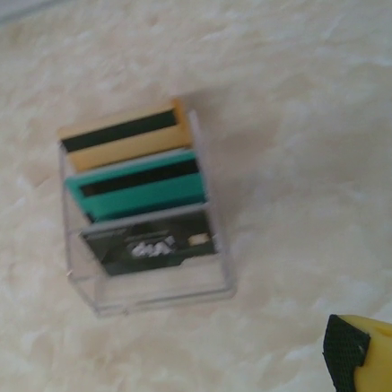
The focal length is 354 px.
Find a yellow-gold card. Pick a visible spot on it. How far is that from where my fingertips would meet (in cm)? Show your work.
Where the fingertips would meet: pixel (154, 332), depth: about 9.3 cm
Yellow-gold card: pixel (126, 134), depth: about 24.5 cm
Forward = object depth - fingertip depth = 24.5 - 9.3 = 15.2 cm
Right of the fingertips: about -1.9 cm
Down from the fingertips: about -8.0 cm
Total distance = sqrt(forward^2 + right^2 + down^2) = sqrt(15.2^2 + (-1.9)^2 + (-8.0)^2) = 17.3 cm
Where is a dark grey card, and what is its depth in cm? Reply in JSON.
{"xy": [153, 242], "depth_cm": 24.0}
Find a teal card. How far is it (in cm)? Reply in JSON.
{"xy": [139, 185], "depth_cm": 24.2}
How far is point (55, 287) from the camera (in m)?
0.29
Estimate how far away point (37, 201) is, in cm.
32.9
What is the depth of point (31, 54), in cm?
42.2
